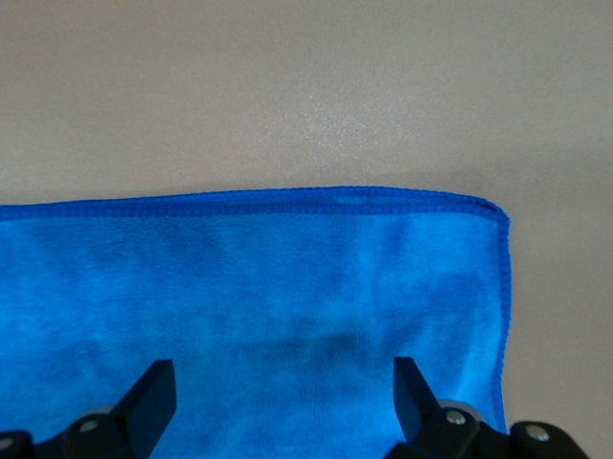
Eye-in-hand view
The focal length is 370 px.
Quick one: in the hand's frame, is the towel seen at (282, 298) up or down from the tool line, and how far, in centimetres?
up: 2.5 centimetres
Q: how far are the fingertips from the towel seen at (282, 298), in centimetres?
around 3.1 centimetres
